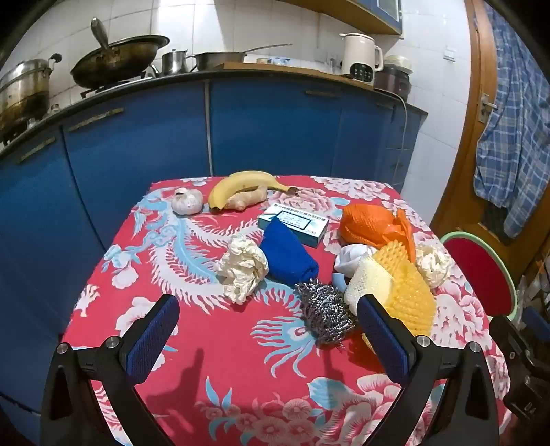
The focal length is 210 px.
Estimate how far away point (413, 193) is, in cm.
118.1
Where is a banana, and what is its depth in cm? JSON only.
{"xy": [247, 180], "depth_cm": 37.8}
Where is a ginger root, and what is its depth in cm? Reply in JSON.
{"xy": [241, 200], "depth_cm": 33.4}
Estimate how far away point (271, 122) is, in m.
0.555
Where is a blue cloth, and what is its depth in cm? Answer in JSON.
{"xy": [291, 263], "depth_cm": 22.2}
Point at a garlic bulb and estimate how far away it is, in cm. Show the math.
Pixel: (186, 202)
Edges: (185, 215), (189, 189)
Apparent span = √((189 - 185)² + (215 - 189)²) = 26 px
Real span ≈ 4.1 cm
Distance = focal length · real span / apparent span = 210 · 4.1 / 26 = 33.1 cm
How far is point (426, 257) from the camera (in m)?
0.205
